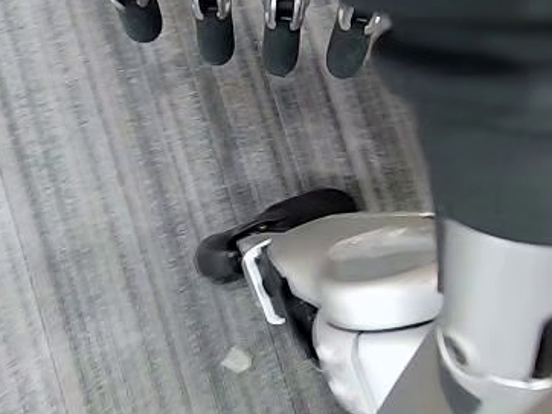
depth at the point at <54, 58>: 50.7 cm
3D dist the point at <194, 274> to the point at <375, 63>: 46.9 cm
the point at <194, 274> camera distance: 51.3 cm
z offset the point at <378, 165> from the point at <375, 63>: 47.7 cm
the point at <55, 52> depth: 50.7 cm
